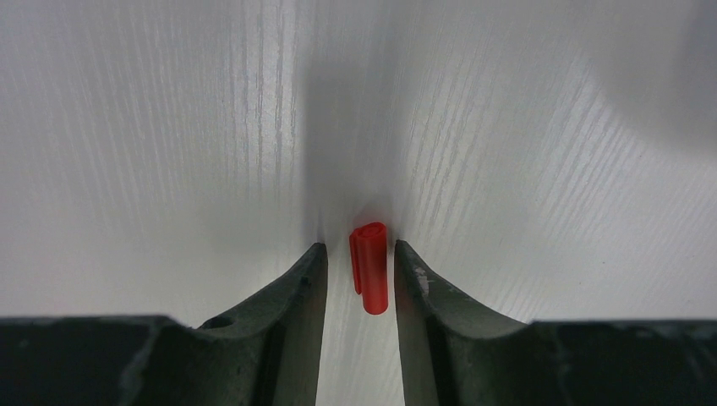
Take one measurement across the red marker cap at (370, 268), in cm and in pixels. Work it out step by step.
Real size ≈ 1.4 cm
Edge pixels: (353, 268), (387, 268)
Size in the image = 387 - 353 = 34 px
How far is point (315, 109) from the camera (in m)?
0.121
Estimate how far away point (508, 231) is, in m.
0.146
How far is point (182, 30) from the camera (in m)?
0.108
